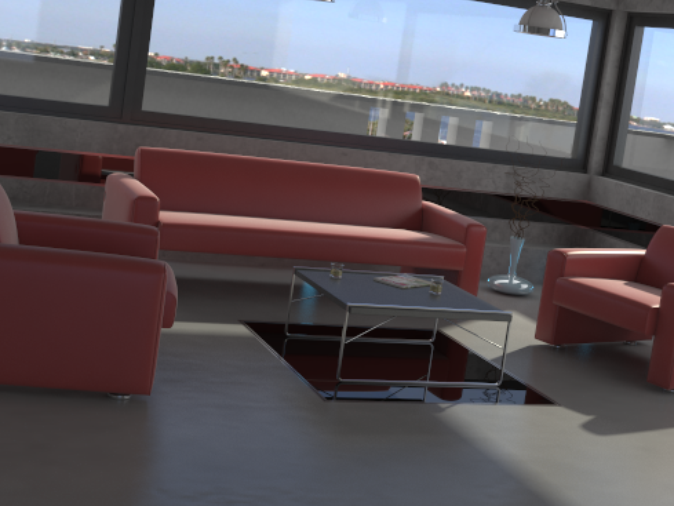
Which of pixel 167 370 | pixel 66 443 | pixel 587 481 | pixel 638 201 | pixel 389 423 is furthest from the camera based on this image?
pixel 638 201

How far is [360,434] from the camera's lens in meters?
5.84

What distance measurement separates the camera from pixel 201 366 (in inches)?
262

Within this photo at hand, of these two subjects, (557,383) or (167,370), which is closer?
(167,370)

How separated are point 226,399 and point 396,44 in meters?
4.90

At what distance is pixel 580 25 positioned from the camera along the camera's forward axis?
10.8m

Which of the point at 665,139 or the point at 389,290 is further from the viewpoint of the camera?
the point at 665,139

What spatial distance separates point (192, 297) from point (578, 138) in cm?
437

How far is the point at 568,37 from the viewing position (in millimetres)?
10776

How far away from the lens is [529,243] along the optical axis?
10864 mm

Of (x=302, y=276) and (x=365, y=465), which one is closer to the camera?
(x=365, y=465)

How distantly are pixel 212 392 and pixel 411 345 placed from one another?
1903 mm

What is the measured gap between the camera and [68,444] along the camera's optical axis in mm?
5201

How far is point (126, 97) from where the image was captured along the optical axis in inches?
373

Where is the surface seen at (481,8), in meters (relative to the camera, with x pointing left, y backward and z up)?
(-1.25, -10.43, 2.11)

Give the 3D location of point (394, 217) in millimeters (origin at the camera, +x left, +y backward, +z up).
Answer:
(-447, -9391, 277)

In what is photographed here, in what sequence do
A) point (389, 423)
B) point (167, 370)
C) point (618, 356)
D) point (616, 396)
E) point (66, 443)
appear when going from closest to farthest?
point (66, 443) < point (389, 423) < point (167, 370) < point (616, 396) < point (618, 356)

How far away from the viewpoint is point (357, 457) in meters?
5.53

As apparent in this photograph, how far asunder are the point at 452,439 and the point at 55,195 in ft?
14.9

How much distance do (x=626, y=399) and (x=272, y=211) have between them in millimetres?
3095

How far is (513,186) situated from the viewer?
35.2ft

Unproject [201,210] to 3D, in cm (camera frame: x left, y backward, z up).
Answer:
(97, -884, 31)

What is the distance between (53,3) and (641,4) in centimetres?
492
